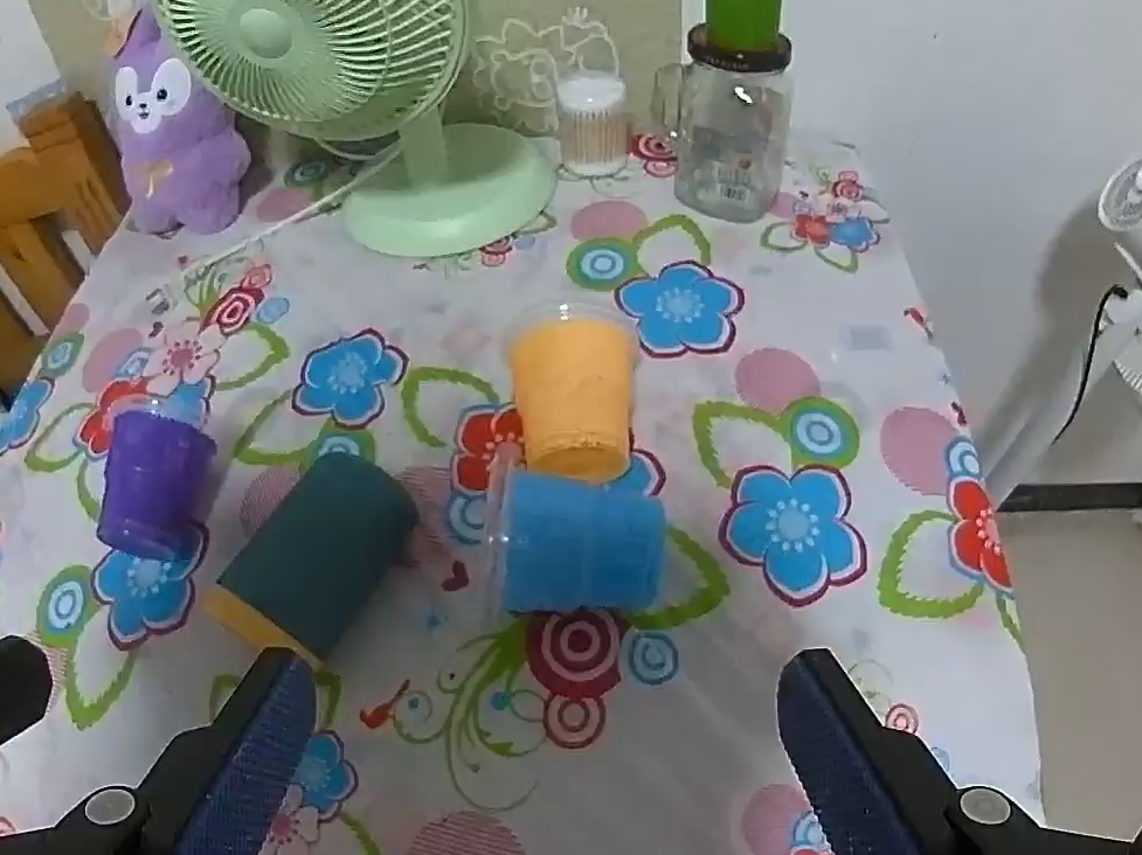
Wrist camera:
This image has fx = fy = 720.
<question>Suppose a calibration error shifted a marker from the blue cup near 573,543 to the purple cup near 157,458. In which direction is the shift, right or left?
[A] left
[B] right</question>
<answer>[A]</answer>
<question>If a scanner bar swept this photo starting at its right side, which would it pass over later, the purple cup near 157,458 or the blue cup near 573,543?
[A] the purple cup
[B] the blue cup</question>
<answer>[A]</answer>
